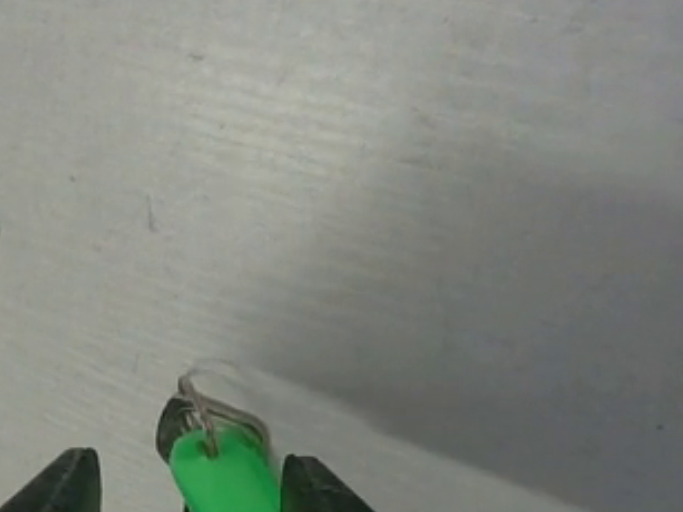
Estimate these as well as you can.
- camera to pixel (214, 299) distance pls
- 164 mm
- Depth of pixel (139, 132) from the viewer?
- 156 mm
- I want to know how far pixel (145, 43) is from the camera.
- 149 mm
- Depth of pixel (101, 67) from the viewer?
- 153 mm
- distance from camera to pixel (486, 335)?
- 148 mm
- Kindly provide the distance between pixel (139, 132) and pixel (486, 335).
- 69 mm
